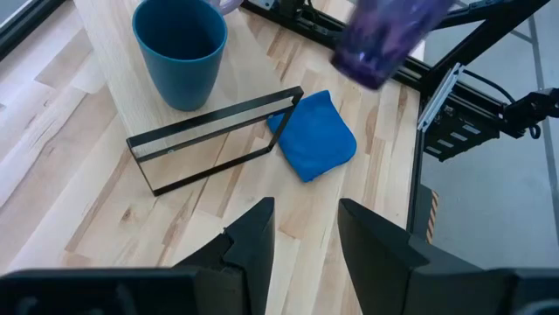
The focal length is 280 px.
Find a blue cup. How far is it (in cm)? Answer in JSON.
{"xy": [179, 26], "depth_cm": 28.0}
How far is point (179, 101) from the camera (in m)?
0.298
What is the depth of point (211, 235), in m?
0.422
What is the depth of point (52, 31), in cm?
46.9
